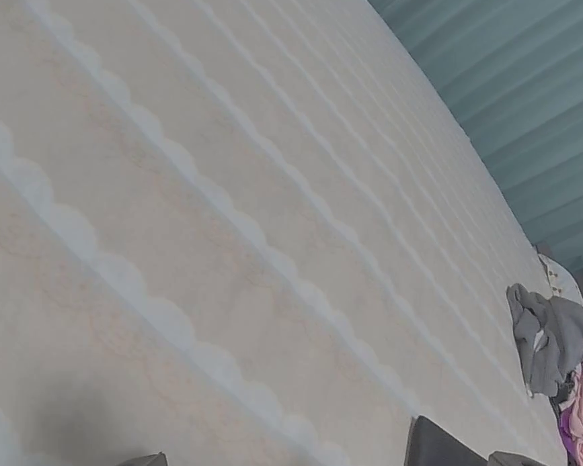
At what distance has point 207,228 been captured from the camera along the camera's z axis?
0.18 m

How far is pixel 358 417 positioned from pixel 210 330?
106mm

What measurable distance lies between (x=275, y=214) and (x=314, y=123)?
0.448 feet

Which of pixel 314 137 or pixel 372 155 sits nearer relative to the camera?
pixel 314 137

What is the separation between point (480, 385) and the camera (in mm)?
319

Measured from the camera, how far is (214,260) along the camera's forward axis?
0.18 metres

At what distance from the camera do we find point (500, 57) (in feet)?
4.08

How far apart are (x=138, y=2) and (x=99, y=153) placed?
6.19 inches

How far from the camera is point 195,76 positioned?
24.0cm

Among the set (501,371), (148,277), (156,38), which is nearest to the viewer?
(148,277)

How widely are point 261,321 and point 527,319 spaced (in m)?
0.55

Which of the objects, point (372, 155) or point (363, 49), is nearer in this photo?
point (372, 155)

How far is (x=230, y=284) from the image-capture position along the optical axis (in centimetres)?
17.7

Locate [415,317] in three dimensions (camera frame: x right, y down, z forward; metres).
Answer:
(0.109, 0.072, 0.287)

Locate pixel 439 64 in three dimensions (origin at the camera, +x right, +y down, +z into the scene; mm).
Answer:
(608, -739, 1369)

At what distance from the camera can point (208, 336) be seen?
154mm

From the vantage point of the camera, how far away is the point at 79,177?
0.490 ft

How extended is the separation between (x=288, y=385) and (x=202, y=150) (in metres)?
0.14

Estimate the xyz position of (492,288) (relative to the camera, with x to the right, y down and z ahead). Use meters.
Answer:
(0.323, 0.082, 0.503)

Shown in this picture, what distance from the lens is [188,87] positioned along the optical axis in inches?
9.03

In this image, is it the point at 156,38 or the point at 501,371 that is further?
the point at 501,371

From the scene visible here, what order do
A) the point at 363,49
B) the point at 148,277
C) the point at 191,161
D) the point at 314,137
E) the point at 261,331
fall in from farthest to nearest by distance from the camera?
1. the point at 363,49
2. the point at 314,137
3. the point at 191,161
4. the point at 261,331
5. the point at 148,277

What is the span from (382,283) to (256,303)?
0.432 ft
